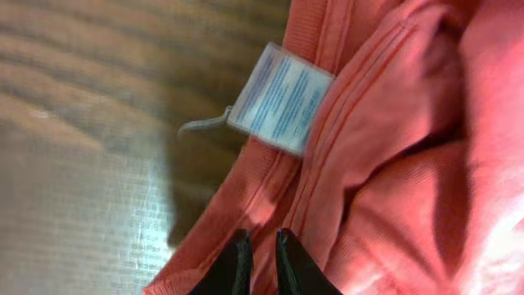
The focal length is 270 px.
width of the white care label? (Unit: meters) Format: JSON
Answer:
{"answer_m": 0.029}
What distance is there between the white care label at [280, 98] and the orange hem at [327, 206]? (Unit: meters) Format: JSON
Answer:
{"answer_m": 0.046}
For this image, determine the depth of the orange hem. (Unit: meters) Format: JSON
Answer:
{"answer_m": 0.102}
